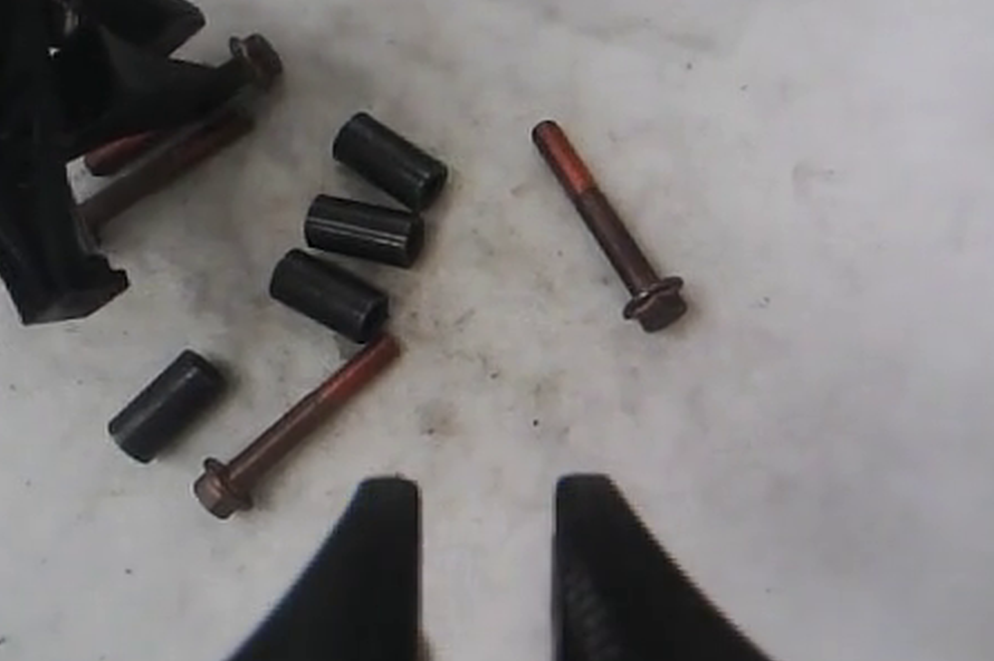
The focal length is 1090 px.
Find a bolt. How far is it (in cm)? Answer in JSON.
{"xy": [224, 490], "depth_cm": 32.9}
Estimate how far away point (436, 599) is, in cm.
32.9
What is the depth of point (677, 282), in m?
0.321
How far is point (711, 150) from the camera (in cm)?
34.4
